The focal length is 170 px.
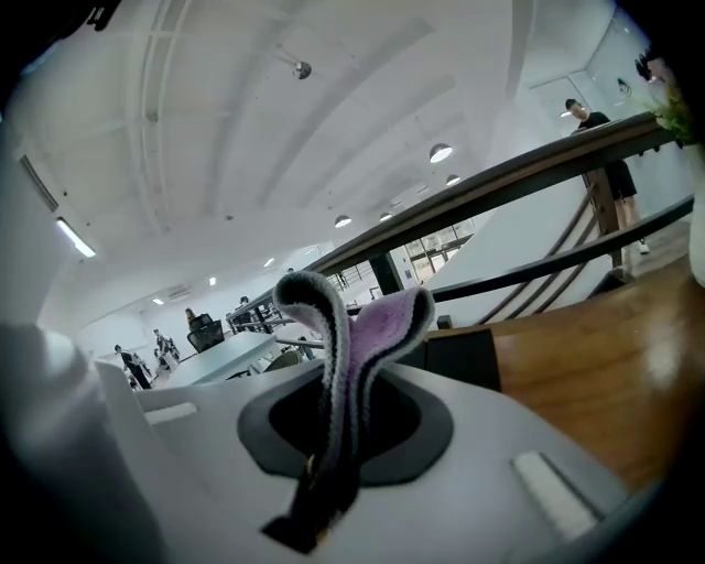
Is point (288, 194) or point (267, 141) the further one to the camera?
point (288, 194)

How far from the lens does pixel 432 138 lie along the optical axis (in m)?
3.632

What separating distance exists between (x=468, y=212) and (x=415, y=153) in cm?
560.9

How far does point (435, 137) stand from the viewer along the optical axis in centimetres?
353.6

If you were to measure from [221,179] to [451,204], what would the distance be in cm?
467.3

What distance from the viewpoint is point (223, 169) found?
9.060 feet

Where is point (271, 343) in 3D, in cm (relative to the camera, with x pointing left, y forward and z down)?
(48.0, 94.7, 39.0)

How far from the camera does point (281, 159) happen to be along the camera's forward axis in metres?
3.411

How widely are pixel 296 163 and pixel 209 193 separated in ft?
7.671

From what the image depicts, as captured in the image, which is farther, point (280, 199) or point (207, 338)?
point (280, 199)

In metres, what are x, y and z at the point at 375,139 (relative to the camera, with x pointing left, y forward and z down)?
(-0.698, 3.716, -3.803)

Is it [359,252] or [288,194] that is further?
[288,194]

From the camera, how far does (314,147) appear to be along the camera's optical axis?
344.7 centimetres

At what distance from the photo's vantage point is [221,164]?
2638mm

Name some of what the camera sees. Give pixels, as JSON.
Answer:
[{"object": "cloth", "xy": [369, 332]}, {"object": "telephone", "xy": [463, 358]}]

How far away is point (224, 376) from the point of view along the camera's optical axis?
685 millimetres

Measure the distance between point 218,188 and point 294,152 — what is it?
207.4 centimetres

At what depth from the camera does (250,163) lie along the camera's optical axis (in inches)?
120.43
